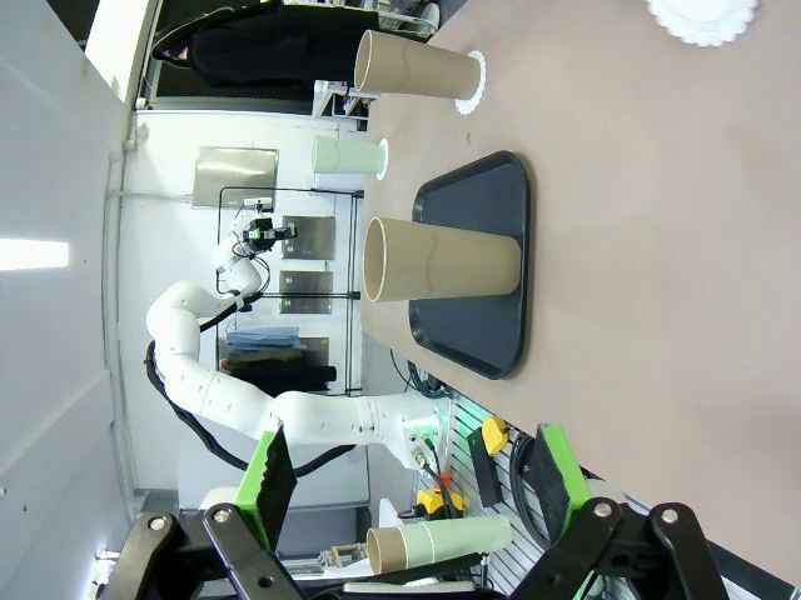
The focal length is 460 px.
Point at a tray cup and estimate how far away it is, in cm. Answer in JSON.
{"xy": [438, 263], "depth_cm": 43.9}
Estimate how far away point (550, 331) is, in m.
0.435
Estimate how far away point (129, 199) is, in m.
3.816
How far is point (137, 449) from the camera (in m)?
3.929
